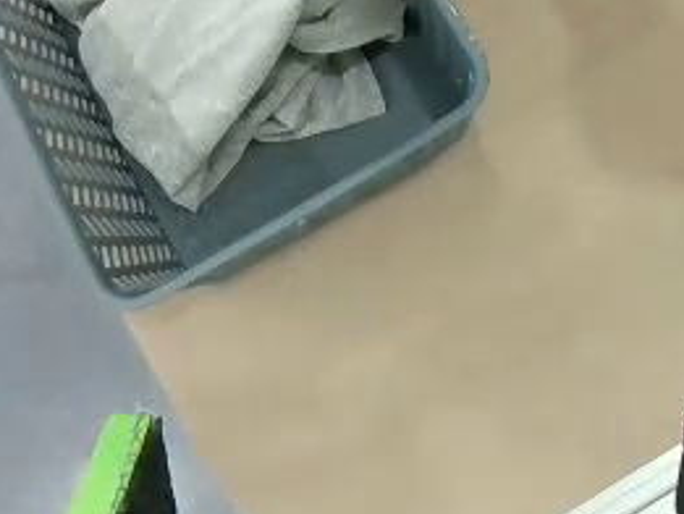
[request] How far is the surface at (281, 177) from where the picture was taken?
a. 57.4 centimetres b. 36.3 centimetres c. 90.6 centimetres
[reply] a. 57.4 centimetres
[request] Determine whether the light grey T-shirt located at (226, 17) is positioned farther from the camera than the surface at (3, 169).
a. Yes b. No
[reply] b. No
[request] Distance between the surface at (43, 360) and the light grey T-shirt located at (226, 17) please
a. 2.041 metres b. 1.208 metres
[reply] b. 1.208 metres
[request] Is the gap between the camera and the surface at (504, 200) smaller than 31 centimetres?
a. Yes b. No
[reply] b. No
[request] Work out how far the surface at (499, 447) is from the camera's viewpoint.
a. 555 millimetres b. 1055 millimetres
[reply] a. 555 millimetres
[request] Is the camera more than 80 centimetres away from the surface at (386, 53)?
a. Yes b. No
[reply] b. No
